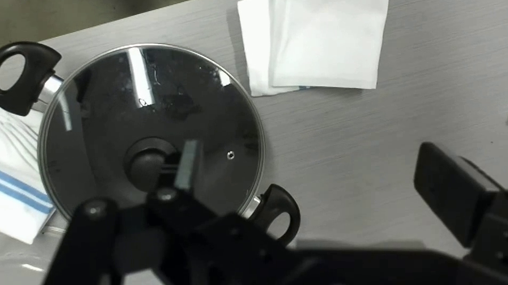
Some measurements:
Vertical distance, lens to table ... 20.3 inches
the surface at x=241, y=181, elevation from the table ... 4.1 inches
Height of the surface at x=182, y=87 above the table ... 4.1 inches
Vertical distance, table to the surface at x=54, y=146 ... 4.0 inches
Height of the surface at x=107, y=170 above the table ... 4.2 inches
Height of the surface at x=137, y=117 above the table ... 4.2 inches
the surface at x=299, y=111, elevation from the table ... 0.0 inches
